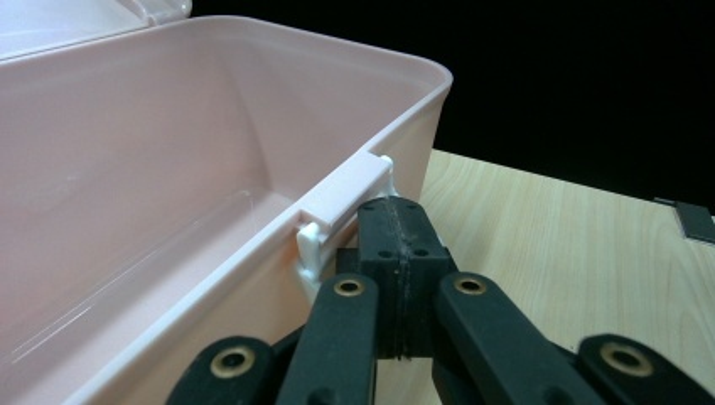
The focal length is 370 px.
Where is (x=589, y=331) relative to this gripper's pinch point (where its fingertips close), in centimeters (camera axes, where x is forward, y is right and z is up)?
(9.1, 12.1, -6.5)

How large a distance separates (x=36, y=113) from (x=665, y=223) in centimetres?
40.6

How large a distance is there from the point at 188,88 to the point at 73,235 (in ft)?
0.365

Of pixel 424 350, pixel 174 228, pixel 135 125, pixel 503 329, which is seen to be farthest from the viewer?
pixel 174 228

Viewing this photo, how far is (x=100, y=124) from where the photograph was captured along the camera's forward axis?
19.9 cm

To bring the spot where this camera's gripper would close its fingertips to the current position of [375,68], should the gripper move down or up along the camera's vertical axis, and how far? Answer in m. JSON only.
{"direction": "up", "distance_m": 0.082}

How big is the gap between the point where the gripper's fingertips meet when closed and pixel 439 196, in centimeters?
19.5

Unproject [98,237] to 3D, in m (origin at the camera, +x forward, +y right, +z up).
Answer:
(0.213, -0.152, -0.020)

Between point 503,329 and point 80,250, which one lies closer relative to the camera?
point 503,329

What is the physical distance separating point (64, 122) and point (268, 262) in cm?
16.9

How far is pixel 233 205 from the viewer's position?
28.3cm

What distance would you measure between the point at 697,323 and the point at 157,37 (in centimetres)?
35.7

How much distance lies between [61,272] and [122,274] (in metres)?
0.032

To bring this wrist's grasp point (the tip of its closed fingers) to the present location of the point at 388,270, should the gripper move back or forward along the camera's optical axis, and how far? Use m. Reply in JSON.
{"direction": "back", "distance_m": 0.038}

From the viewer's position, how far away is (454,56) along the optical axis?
2.212ft

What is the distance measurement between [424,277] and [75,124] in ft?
0.670

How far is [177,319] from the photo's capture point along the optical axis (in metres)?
0.069

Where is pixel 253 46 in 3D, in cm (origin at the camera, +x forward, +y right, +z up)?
(23.5, -6.7, 10.1)

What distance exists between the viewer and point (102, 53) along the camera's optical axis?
194 mm

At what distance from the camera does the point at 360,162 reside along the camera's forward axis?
4.49 inches

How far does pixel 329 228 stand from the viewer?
0.090 meters

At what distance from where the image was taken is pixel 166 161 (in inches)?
9.42

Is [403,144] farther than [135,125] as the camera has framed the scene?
No

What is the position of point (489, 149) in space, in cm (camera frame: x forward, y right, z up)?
(73.0, 26.5, 10.7)

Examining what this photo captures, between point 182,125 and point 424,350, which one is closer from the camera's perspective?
point 424,350

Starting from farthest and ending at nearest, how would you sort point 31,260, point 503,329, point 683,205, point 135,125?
point 683,205, point 135,125, point 31,260, point 503,329

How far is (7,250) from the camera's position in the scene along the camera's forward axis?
180 millimetres
